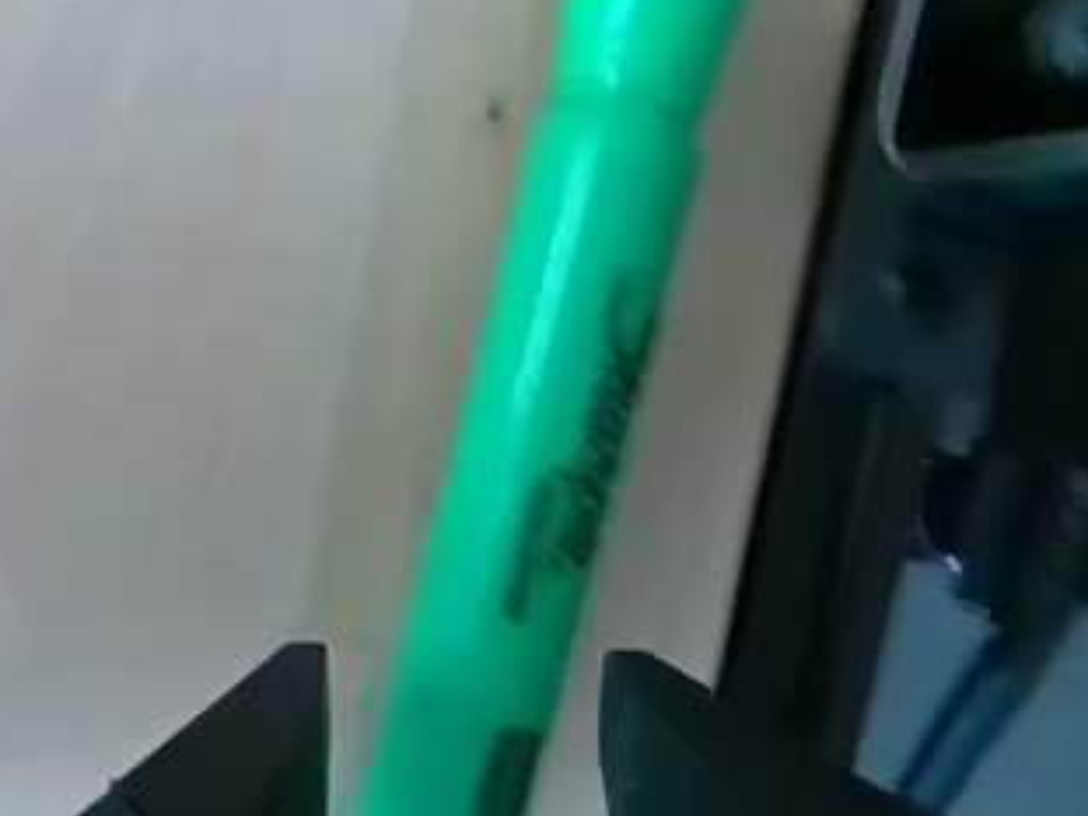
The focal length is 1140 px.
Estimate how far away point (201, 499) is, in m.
0.12
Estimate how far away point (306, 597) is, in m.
0.12
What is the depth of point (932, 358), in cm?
12.6
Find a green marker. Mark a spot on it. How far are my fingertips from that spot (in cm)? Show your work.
Where the fingertips would meet: at (487, 709), depth ≈ 11.0 cm
Green marker: at (666, 40), depth ≈ 10.6 cm
Forward = object depth - fingertip depth = 10.6 - 11.0 = -0.4 cm
Right of the fingertips ≈ 1.7 cm
Down from the fingertips ≈ -6.3 cm
Straight-line distance = sqrt(forward^2 + right^2 + down^2) = sqrt((-0.4)^2 + 1.7^2 + (-6.3)^2) = 6.5 cm
